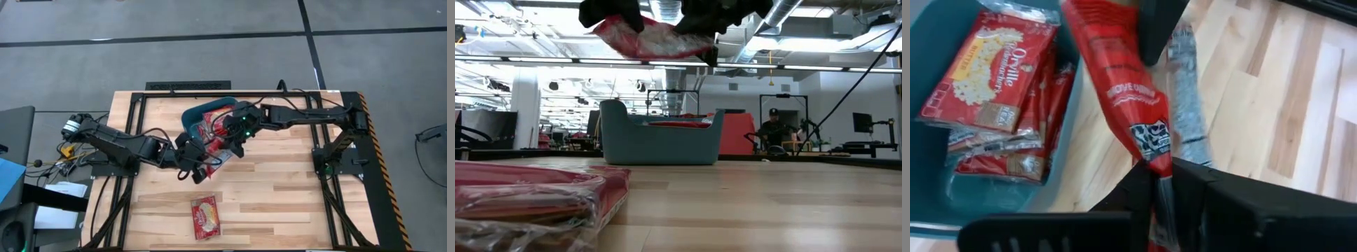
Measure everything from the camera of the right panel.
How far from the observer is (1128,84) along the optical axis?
99mm

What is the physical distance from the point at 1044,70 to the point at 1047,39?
0.041m

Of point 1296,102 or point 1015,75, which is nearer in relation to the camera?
point 1015,75

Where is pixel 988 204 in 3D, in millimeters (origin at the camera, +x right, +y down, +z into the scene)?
(-197, 102, 301)

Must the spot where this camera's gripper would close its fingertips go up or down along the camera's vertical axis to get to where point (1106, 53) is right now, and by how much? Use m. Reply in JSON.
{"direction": "up", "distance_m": 0.053}

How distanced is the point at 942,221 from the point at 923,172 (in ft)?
0.283

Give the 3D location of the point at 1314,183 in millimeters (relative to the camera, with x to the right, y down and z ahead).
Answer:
(268, 83, 336)

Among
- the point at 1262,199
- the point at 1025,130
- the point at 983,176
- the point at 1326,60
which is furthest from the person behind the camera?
the point at 1326,60

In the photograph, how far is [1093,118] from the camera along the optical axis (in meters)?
0.366

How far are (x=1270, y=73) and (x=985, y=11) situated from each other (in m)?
0.469

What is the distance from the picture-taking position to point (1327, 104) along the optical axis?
0.394 meters

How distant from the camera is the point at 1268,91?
0.401 metres

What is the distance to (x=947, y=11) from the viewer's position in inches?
11.15

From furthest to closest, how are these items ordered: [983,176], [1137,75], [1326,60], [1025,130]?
[1326,60]
[983,176]
[1025,130]
[1137,75]

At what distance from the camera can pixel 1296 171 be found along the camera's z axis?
1.122 ft

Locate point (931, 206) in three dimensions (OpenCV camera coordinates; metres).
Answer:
(-0.253, 0.097, 0.277)

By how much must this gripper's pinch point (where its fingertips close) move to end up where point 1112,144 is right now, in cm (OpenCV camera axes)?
(-4.5, 0.5, 24.0)

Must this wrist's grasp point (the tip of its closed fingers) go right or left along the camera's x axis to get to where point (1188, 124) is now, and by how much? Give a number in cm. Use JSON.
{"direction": "right", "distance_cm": 2.0}

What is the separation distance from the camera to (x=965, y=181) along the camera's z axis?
0.311 m

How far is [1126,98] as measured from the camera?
0.096 m

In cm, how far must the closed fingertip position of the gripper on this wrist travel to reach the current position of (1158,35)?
6.7

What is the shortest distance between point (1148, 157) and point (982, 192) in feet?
1.030

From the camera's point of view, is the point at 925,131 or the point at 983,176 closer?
the point at 925,131

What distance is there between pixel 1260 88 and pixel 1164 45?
0.353 meters

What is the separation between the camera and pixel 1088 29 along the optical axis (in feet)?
0.336

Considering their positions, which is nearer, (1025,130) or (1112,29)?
(1112,29)

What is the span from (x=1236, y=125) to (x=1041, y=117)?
0.298 metres
